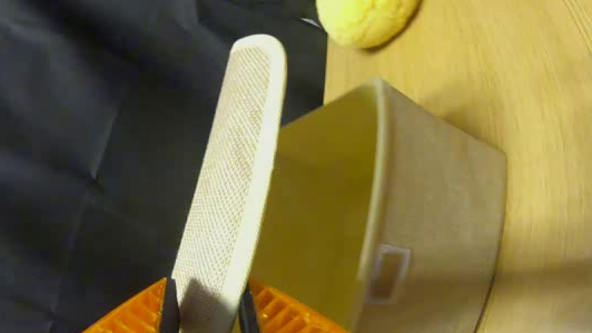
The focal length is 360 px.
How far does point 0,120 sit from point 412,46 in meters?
0.810

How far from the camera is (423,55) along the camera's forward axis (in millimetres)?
460

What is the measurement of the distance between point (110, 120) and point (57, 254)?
0.345m

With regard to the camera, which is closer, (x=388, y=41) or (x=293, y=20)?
(x=388, y=41)

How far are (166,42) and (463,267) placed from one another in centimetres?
83.2

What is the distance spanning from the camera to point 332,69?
2.137 feet

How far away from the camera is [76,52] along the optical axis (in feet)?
2.268

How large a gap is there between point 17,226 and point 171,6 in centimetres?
71.3

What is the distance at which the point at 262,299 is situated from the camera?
0.436 feet

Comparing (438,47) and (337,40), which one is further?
(337,40)

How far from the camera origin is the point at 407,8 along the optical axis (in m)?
0.453

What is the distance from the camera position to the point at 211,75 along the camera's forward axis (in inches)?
33.07

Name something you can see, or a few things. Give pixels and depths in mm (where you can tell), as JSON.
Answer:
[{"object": "wooden table", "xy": [571, 48]}, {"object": "open storage box", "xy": [426, 205], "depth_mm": 223}]

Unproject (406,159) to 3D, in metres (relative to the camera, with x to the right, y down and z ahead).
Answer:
(0.068, -0.003, 0.216)

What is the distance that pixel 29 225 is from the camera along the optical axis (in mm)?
571

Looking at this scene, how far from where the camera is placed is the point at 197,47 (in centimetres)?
83.3

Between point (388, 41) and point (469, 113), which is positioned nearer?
point (469, 113)

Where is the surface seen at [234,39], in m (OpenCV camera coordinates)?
(-0.146, -0.368, 0.865)
